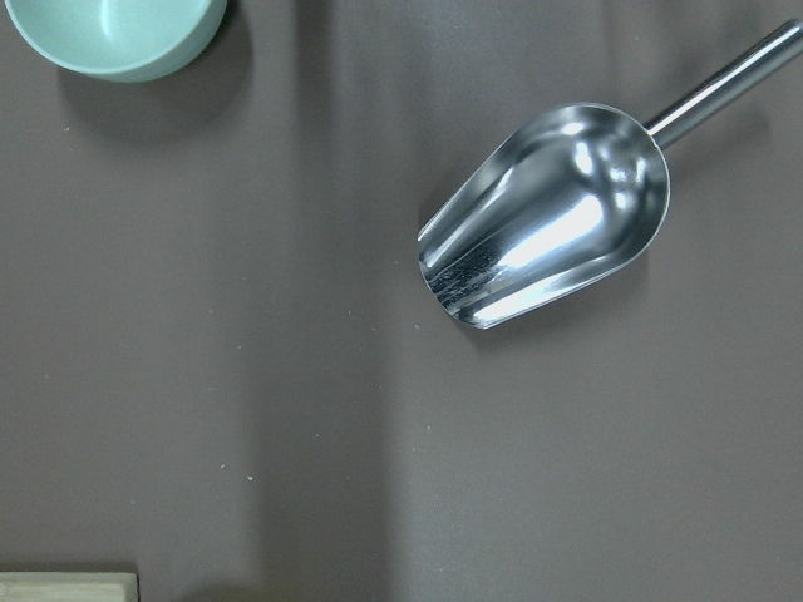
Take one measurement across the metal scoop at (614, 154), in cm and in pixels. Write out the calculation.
Actual span ≈ 7.8 cm
Edge pixels: (590, 105), (654, 234)
Span in pixels = √((654 - 590)² + (234 - 105)²) = 144 px
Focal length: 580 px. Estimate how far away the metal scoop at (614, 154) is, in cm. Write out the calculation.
Distance from the camera = focal length · actual span / span in pixels = 580 · 7.8 / 144 = 31.4 cm
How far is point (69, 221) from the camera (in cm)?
38.3
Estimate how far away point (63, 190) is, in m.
0.384
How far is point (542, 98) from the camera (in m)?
0.360
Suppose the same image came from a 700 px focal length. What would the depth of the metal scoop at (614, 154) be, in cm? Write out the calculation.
Distance from the camera = focal length · actual span / span in pixels = 700 · 7.8 / 144 = 37.9 cm
